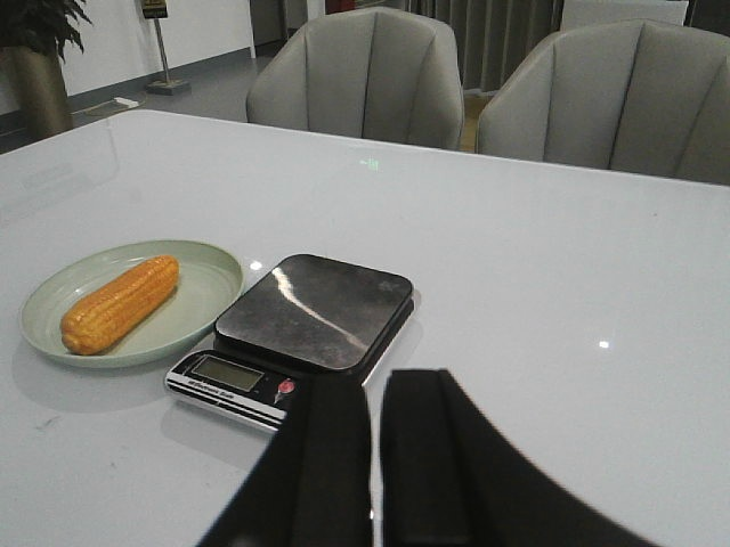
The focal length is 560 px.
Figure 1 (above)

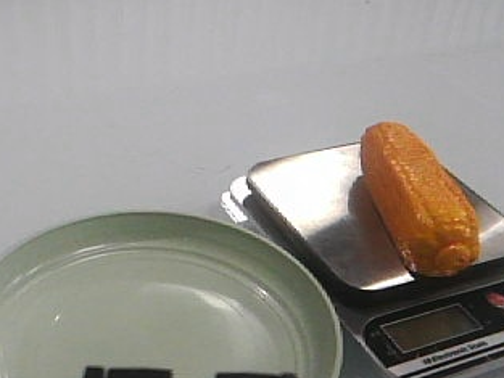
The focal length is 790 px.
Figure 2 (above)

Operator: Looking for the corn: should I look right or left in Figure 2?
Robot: Right.
